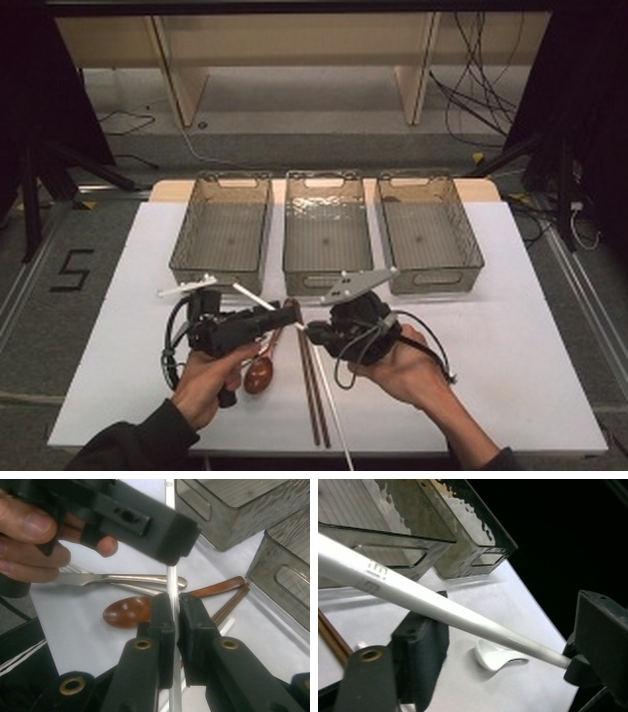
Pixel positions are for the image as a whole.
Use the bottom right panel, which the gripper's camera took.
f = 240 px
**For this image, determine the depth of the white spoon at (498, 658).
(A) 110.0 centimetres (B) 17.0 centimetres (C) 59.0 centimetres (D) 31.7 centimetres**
(D)

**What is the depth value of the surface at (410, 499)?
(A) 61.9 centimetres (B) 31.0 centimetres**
(B)

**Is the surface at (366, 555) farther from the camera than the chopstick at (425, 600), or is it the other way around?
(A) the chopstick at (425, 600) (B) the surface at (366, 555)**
(B)

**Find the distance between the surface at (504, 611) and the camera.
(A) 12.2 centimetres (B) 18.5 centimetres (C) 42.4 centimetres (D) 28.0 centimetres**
(C)

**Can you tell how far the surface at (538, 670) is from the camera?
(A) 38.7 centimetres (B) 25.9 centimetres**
(A)

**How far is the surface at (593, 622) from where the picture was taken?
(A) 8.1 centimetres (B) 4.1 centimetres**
(A)

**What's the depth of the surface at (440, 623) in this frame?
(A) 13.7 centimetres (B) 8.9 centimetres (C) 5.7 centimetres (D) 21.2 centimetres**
(B)

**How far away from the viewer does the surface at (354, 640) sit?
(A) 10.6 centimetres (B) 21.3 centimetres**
(B)

